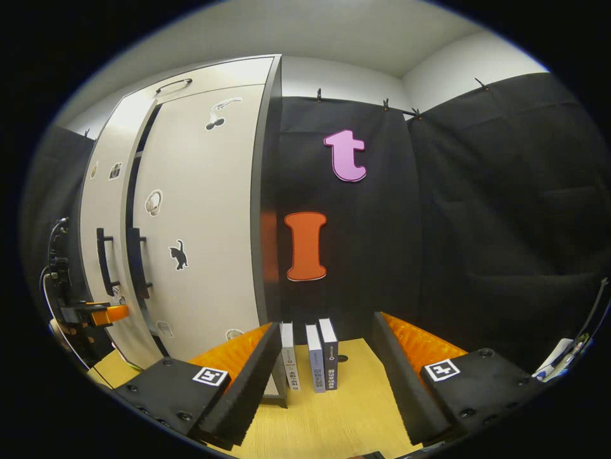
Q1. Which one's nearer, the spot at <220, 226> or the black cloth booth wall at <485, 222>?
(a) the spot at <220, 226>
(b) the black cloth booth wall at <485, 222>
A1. a

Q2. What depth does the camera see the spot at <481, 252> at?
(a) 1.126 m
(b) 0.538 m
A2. b

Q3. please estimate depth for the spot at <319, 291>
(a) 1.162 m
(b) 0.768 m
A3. b

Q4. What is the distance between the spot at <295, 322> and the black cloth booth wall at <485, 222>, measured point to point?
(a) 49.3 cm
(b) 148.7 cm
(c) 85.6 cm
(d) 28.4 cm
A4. c

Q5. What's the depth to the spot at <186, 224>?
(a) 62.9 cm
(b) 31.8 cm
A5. b

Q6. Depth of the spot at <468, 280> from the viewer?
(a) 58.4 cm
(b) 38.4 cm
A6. a

